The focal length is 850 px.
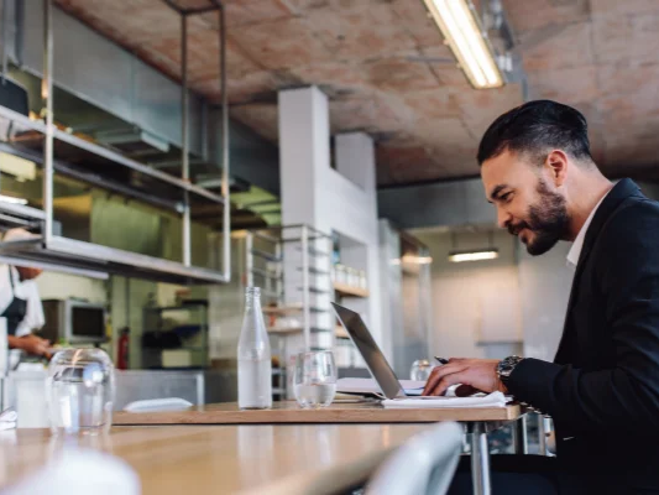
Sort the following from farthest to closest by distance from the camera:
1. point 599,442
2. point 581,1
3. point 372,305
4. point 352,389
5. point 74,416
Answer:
point 372,305
point 581,1
point 352,389
point 599,442
point 74,416

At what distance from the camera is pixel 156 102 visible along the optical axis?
6279mm

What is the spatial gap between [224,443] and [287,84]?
6042mm

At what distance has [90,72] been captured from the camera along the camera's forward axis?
18.0 feet

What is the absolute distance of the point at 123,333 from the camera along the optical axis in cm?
790

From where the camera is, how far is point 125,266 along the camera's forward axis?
4885 mm

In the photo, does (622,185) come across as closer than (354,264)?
Yes

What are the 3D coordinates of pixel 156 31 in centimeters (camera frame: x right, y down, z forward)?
(-118, -148, 579)

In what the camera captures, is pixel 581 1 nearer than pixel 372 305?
Yes

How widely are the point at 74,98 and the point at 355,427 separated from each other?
448cm

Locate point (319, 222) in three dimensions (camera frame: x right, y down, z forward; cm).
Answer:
(-8, -20, 685)

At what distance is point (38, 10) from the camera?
195 inches

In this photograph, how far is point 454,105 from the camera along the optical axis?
7.51 m

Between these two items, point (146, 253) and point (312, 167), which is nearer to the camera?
point (312, 167)

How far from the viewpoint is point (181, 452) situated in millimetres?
943

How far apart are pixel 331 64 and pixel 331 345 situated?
223 cm

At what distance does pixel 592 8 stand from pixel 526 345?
4773mm

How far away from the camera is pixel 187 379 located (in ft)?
18.7

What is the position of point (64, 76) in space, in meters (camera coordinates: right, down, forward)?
(-1.62, -1.05, 5.18)

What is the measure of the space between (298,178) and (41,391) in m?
3.02

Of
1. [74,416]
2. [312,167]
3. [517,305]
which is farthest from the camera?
[517,305]

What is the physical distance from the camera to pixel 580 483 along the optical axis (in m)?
1.62

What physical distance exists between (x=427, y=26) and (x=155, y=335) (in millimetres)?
4103
